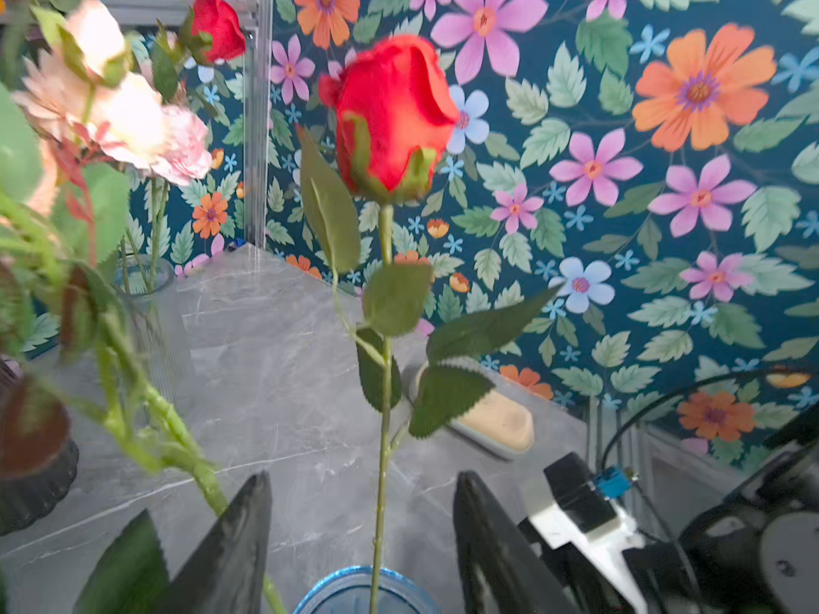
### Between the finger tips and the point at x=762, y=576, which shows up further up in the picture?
The finger tips are further up in the picture.

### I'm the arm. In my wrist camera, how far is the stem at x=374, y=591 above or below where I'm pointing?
I'd say 9.7 centimeters down.

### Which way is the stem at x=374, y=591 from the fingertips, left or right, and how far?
That's 0.5 centimeters right.

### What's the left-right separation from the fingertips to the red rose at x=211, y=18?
Looks like 14.1 centimeters left.

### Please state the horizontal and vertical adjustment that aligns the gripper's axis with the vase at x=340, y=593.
You'd go 1.3 centimeters left and 15.5 centimeters down.

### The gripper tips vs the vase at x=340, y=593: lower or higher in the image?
The gripper tips are higher in the image.

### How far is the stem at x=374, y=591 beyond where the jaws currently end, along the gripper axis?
Approx. 2.8 centimeters.

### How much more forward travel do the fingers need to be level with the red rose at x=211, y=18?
About 36.8 centimeters, forward only.

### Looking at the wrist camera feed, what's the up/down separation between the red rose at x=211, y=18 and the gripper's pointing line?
Shift 13.2 centimeters up to line up.

